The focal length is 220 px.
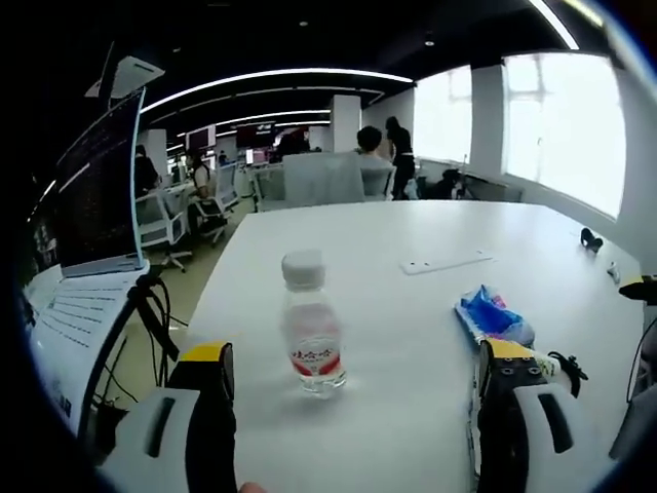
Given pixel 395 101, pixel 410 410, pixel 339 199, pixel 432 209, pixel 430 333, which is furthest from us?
pixel 395 101

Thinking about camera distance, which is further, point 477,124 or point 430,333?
point 477,124

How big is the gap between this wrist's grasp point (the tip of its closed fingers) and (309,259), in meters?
0.058

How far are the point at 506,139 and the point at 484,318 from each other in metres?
2.878

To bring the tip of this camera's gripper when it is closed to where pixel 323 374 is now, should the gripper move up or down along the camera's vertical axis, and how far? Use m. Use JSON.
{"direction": "down", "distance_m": 0.062}

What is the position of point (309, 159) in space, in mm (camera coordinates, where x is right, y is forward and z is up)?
(-221, 1101, 512)

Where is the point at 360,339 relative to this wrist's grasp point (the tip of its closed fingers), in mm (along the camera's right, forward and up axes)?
(19, 175, -75)

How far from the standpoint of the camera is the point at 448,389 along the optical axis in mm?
211

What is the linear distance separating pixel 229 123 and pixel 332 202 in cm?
532.5

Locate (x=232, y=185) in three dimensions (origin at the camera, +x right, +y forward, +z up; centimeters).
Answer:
(-145.2, 231.8, 83.9)

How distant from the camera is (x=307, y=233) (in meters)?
0.661

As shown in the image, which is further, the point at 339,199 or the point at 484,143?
the point at 484,143

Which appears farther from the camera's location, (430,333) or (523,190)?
(523,190)

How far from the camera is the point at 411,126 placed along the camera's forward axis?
3855 mm

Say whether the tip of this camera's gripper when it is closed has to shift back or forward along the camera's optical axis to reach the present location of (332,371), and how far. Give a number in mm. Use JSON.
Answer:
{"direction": "forward", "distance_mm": 56}

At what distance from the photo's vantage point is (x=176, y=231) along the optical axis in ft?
5.943

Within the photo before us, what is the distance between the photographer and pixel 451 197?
2.398m

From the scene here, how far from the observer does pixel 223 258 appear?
51.9cm

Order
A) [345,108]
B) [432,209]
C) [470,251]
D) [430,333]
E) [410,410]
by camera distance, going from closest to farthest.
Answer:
1. [410,410]
2. [430,333]
3. [470,251]
4. [432,209]
5. [345,108]

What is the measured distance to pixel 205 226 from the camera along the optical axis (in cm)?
244.0

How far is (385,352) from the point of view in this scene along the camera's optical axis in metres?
0.276

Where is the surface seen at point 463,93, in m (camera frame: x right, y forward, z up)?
(1.770, 2.359, 2.479)

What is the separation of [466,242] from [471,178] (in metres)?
2.324

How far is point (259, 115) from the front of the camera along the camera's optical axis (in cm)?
446.7

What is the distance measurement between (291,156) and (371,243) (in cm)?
78.2

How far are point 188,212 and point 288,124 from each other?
4166 millimetres

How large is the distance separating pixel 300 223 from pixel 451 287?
537 millimetres
